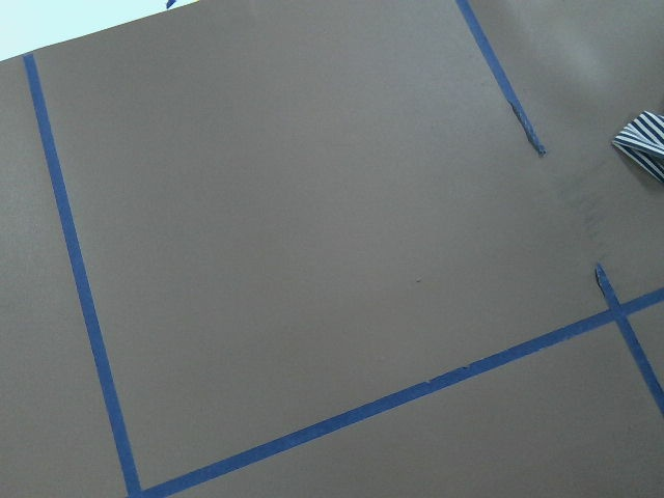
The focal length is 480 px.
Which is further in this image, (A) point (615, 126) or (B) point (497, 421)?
(A) point (615, 126)

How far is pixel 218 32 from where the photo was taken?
447 millimetres

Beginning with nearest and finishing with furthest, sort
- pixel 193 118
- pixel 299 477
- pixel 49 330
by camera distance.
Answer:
pixel 299 477 → pixel 49 330 → pixel 193 118

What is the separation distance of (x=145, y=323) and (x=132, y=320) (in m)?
0.01

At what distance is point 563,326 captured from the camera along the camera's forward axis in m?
0.39

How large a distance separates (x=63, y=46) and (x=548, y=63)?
447 mm

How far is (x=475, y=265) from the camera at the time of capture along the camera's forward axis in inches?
15.69

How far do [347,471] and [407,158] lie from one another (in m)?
0.26

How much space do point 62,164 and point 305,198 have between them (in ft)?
0.69

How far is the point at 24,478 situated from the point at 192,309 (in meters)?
0.17

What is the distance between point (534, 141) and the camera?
1.396 feet

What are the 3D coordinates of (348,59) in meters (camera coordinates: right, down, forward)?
(0.014, -0.176, 0.442)

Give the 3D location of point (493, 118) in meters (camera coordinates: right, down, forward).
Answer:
(0.143, -0.119, 0.430)

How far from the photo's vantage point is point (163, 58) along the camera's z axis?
17.30 inches

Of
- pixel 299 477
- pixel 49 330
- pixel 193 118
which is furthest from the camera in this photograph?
pixel 193 118

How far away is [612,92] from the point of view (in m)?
0.44

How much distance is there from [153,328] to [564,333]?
12.94 inches

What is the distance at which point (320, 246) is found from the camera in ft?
1.31

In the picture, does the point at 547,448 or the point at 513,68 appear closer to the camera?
the point at 547,448

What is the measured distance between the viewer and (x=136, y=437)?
1.193ft

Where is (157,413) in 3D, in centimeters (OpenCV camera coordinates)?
(-13.4, 12.3, 36.8)

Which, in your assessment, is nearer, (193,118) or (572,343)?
(572,343)

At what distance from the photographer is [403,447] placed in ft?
1.20
